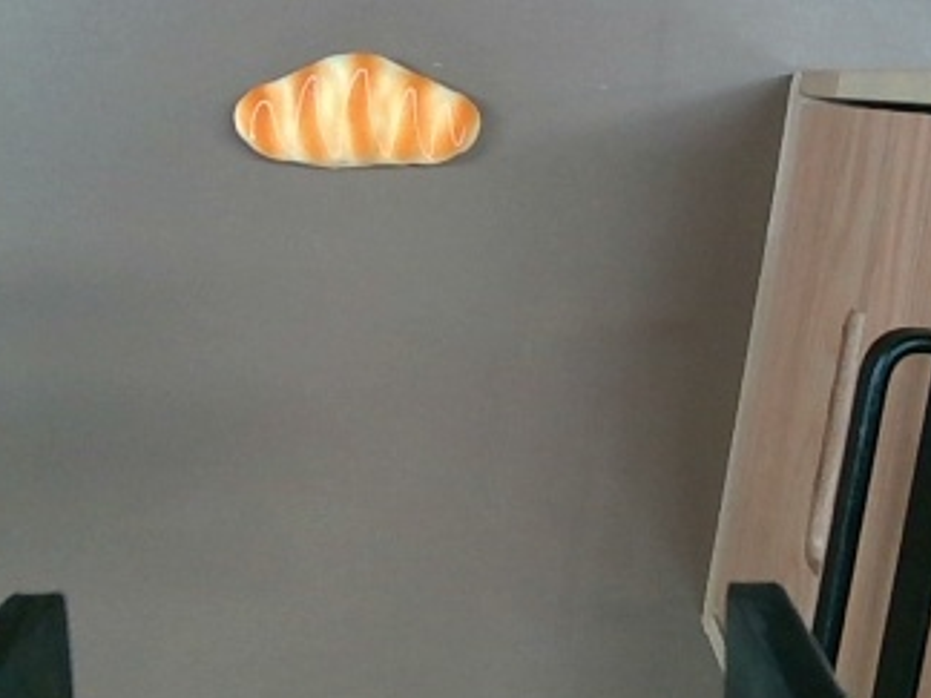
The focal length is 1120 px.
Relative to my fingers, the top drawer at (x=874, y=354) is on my right.
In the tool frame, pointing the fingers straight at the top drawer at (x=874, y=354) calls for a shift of 16 centimeters to the right and 4 centimeters down.
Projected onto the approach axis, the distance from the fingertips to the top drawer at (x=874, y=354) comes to 23 centimeters.
